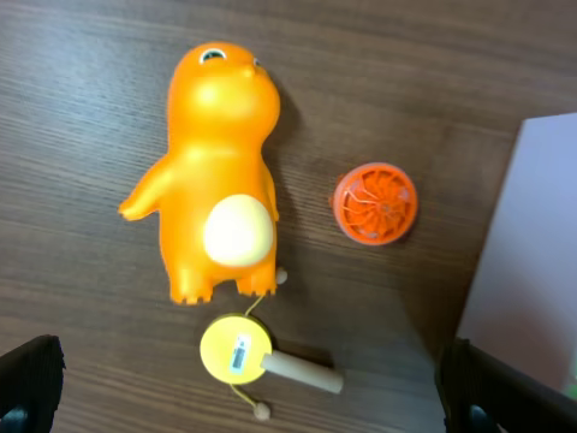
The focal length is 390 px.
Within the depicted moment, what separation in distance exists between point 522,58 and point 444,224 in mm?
120

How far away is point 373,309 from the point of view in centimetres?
28.5

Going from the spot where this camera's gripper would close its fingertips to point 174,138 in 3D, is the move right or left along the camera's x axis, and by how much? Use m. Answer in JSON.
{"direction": "left", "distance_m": 0.052}

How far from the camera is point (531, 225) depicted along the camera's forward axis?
245 millimetres

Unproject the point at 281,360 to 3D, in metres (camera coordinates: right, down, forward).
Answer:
(-0.005, 0.100, 0.272)

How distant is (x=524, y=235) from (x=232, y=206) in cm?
18.0

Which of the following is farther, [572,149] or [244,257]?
[572,149]

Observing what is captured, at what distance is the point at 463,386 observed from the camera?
8.7 centimetres

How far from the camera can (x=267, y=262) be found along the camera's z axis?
21.7cm

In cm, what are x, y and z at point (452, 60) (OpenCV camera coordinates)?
(10.7, -10.2, 26.6)

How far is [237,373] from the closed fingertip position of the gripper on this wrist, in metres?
0.20

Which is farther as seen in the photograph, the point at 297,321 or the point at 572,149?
the point at 297,321

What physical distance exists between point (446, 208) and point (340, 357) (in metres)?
0.13

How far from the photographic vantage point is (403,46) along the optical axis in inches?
10.31

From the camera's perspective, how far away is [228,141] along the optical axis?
200mm

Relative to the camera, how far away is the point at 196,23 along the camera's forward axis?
246mm

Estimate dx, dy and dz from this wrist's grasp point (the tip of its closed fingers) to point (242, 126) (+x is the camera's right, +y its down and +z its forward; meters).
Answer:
(-0.014, -0.080, 0.105)

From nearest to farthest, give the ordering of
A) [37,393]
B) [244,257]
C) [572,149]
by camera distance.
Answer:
[37,393] < [244,257] < [572,149]

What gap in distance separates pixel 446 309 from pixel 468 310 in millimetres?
14

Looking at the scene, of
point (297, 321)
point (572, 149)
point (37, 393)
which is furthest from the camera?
point (297, 321)

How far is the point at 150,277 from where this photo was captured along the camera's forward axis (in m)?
0.27

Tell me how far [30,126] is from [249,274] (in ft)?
0.58

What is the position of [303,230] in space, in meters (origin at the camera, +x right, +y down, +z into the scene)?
(0.010, 0.010, 0.271)

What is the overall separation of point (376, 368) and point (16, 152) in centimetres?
29.4

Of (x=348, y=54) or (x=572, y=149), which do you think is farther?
(x=348, y=54)

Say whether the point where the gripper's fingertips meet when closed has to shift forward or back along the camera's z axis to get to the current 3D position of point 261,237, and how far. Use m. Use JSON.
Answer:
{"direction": "forward", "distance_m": 0.110}

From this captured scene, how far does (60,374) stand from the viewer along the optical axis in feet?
0.30
